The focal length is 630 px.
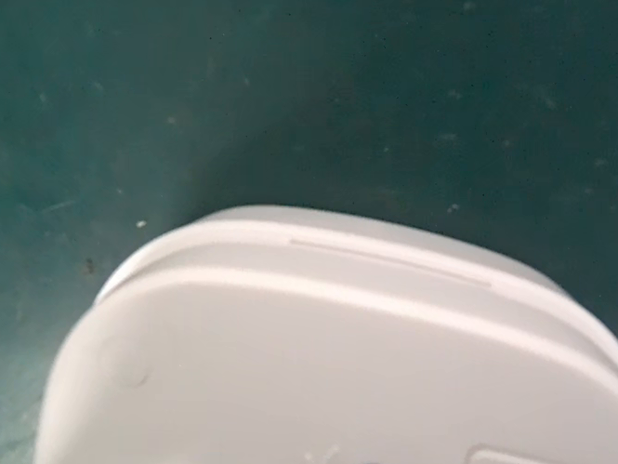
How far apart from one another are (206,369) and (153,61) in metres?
0.062

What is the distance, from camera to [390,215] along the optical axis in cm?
12.0

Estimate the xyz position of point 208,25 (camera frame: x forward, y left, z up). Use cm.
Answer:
(11.7, 1.8, 3.5)

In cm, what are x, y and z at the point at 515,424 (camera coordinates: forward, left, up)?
(8.0, -2.7, -2.3)

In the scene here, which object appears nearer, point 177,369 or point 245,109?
point 177,369

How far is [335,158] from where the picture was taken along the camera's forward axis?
0.119 metres

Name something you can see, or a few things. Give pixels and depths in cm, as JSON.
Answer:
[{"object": "white alarm clock", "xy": [272, 387], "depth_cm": 8.1}]

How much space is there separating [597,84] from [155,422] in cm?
9.1

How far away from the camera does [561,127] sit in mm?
114

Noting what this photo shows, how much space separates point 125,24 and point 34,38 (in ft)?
0.060

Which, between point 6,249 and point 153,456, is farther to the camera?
point 6,249

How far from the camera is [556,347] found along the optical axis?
0.079 m

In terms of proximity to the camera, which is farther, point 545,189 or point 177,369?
point 545,189

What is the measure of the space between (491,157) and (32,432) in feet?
0.368

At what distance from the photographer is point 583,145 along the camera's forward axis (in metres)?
0.114

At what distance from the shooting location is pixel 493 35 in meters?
0.112

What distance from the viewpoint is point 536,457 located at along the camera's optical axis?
8.0 centimetres

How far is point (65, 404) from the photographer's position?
8.5 cm
